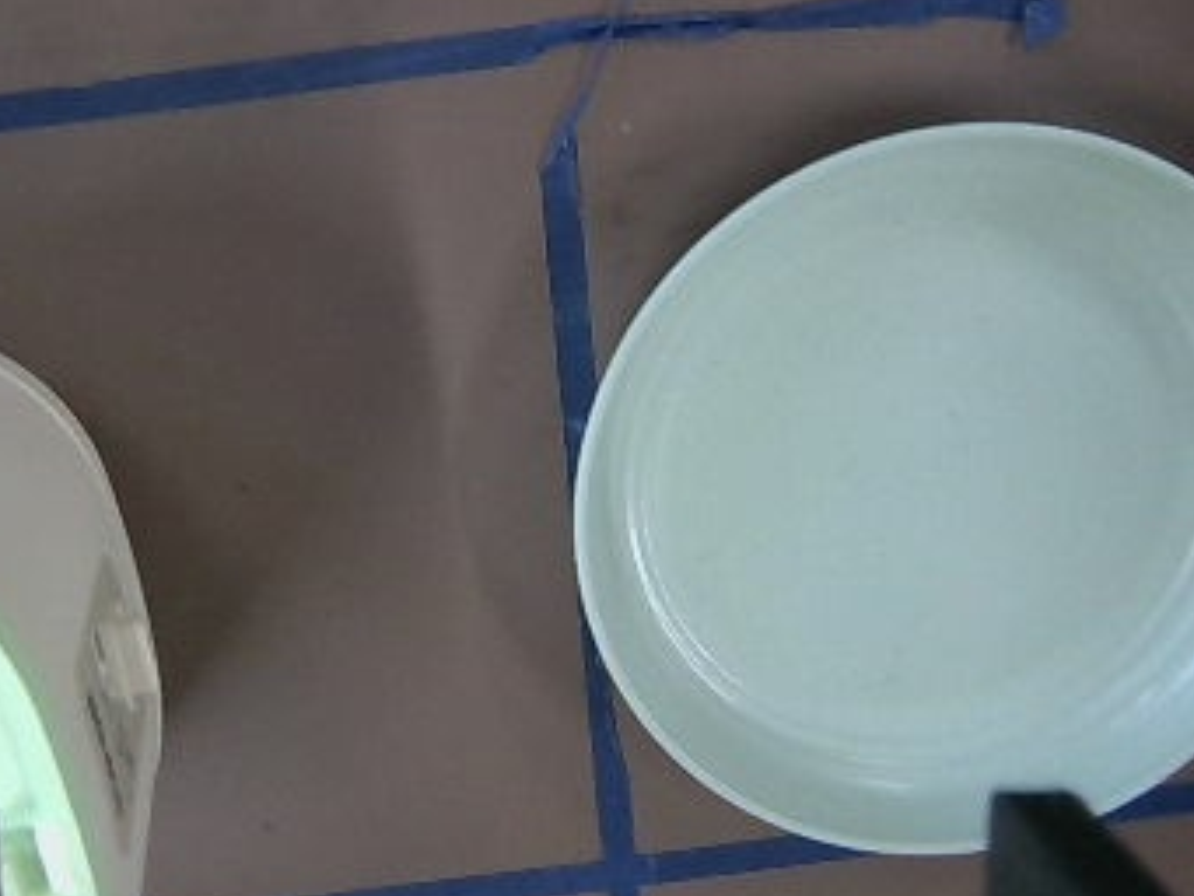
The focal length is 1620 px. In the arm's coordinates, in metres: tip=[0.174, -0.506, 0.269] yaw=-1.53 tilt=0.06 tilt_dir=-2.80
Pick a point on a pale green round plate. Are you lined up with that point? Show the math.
Pale green round plate: at (964, 449)
Spot straight below the gripper: (391, 316)
Offset right in the image ~ 0.152 m
Offset up in the image ~ -0.039 m
Image right, in the arm's axes = (cos(yaw), sin(yaw)) = (cos(-1.53), sin(-1.53)) = (0.041, -0.999)
Image up, in the arm's axes = (-sin(yaw), cos(yaw)) = (0.999, 0.041)
Move = offset right * image right + offset up * image up = 0.152 * (0.041, -0.999) + (-0.039) * (0.999, 0.041) = (-0.033, -0.153) m
Goal = tip + move = (0.174, -0.506) + (-0.033, -0.153) = (0.141, -0.659) m
Distance to move = sqrt((-0.033)**2 + (-0.153)**2) = 0.157 m
Lined up (within 0.02 m)? 0.157 >= 0.02, so no
